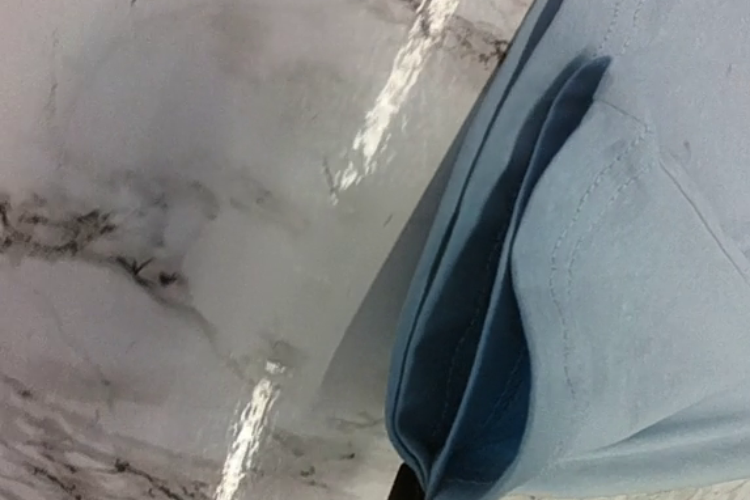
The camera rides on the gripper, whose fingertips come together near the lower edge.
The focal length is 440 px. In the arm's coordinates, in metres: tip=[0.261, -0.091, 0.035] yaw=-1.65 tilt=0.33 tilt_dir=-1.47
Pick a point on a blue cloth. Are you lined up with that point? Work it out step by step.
Blue cloth: pixel (621, 317)
Where the gripper would land: (407, 427)
Gap right in the picture ≈ 0.075 m
Gap up in the picture ≈ 0.013 m
Picture right, in the arm's axes = (cos(yaw), sin(yaw)) = (cos(-1.65), sin(-1.65)) = (-0.079, -0.997)
Picture up, in the arm's axes = (-sin(yaw), cos(yaw)) = (0.997, -0.079)
Move = gap right × picture right + gap up × picture up = 0.075 × (-0.079, -0.997) + 0.013 × (0.997, -0.079) = (0.007, -0.076) m
New position = tip + move = (0.261, -0.091) + (0.007, -0.076) = (0.268, -0.167) m
Length of the move = √(0.007² + (-0.076)²) = 0.076 m
Lined up (within 0.02 m)? 0.076 ≥ 0.02, so no
